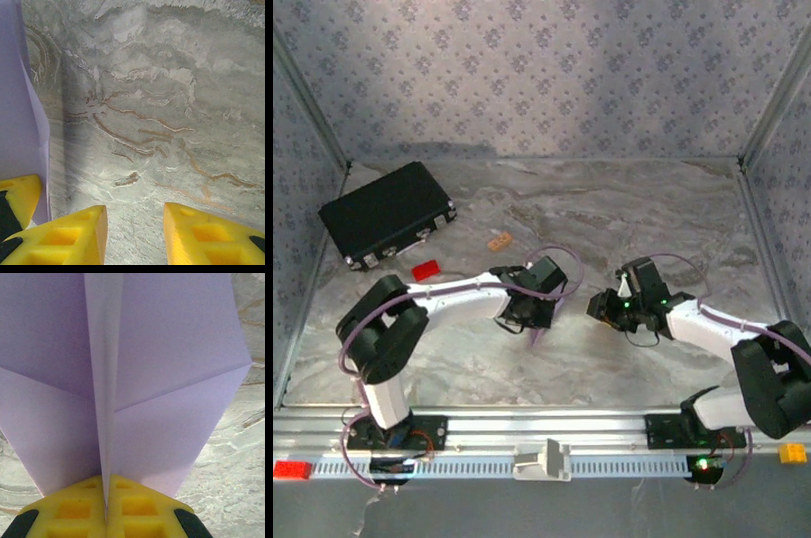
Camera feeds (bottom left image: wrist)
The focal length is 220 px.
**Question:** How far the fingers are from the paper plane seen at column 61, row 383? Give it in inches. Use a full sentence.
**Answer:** The separation between the fingertips and the paper plane seen at column 61, row 383 measures 1.9 in.

